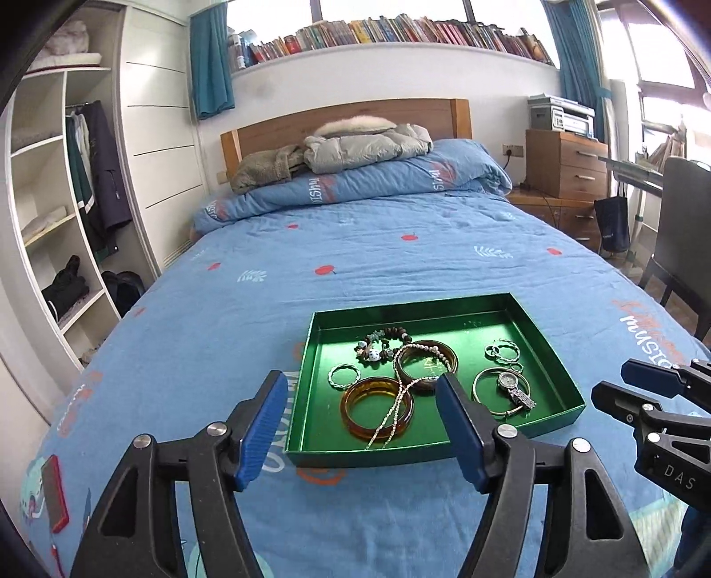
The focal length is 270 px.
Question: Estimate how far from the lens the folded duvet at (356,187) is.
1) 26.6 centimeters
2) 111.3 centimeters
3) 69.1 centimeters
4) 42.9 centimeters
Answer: 2) 111.3 centimeters

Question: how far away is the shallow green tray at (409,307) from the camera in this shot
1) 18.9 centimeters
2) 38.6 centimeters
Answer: 2) 38.6 centimeters

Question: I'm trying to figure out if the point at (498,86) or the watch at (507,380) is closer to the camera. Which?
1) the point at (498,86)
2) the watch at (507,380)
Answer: 2) the watch at (507,380)

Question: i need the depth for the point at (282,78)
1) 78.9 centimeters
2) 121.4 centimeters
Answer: 2) 121.4 centimeters

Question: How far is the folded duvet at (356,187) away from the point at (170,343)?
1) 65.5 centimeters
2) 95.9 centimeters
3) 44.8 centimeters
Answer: 2) 95.9 centimeters

